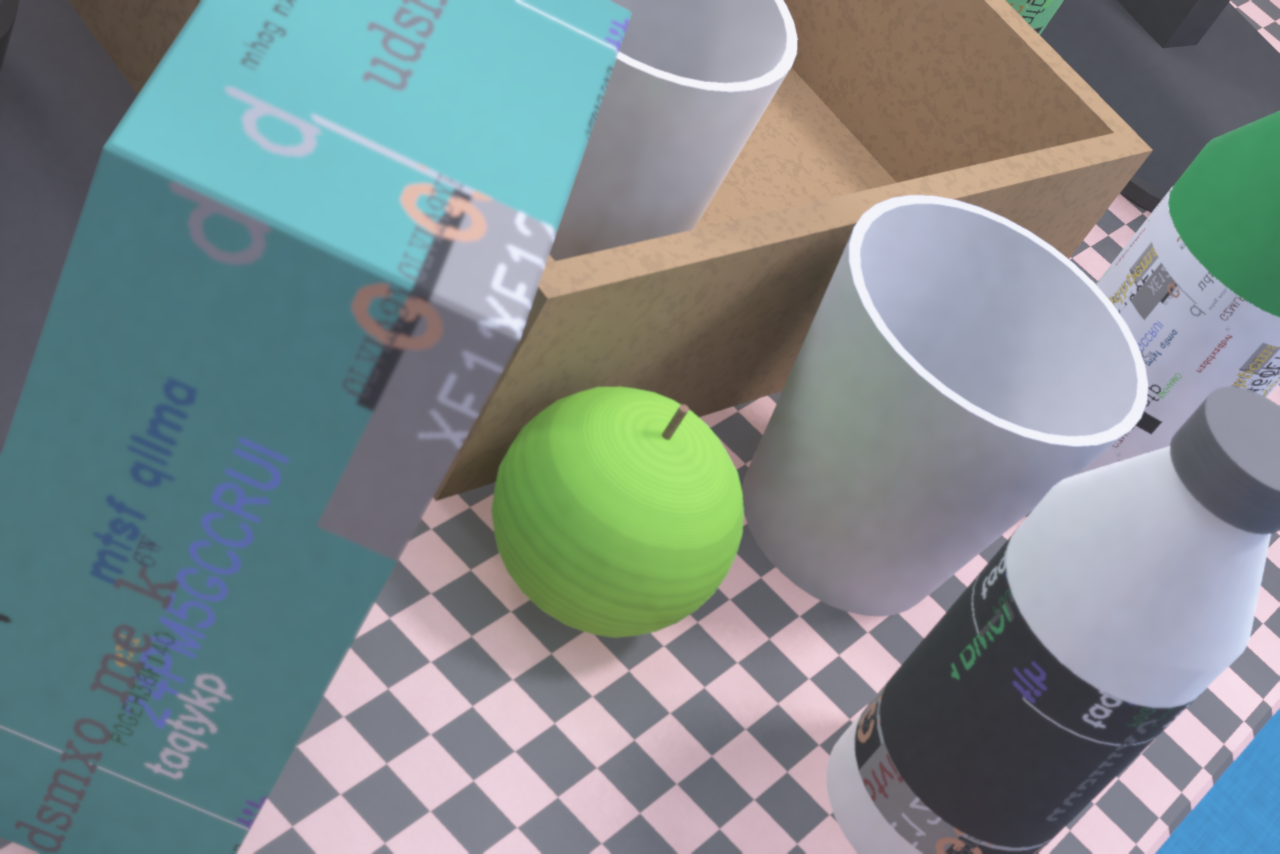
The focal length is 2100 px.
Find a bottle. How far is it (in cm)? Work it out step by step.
Pixel: (1070, 646)
Edge pixels: (994, 555), (1166, 727)
Span in pixels = sqrt((1166 - 994)**2 + (727 - 555)**2) = 243 px
Physical span ~ 5.4 cm
Distance from the camera = focal length * physical span / span in pixels = 2100 * 5.4 / 243 = 46.7 cm
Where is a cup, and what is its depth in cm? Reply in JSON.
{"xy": [906, 449], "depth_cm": 52.0}
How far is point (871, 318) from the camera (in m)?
0.512
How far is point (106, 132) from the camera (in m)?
0.575
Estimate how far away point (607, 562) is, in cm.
48.8
